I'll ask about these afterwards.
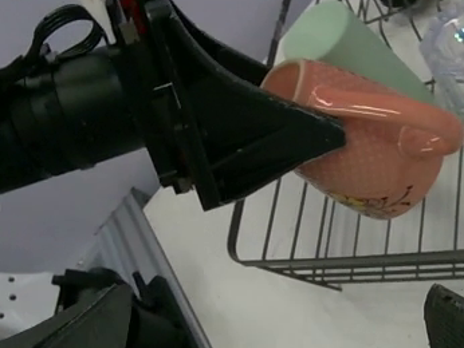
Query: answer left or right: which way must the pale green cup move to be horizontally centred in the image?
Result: left
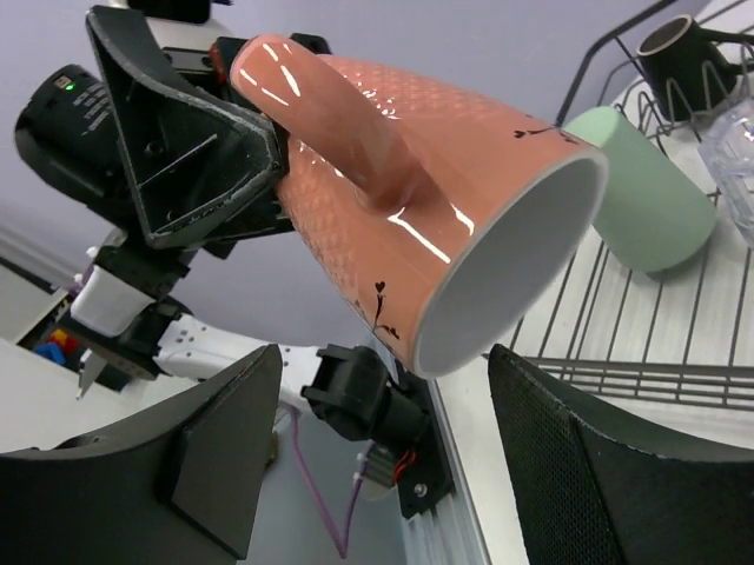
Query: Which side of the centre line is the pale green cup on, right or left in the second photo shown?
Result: right
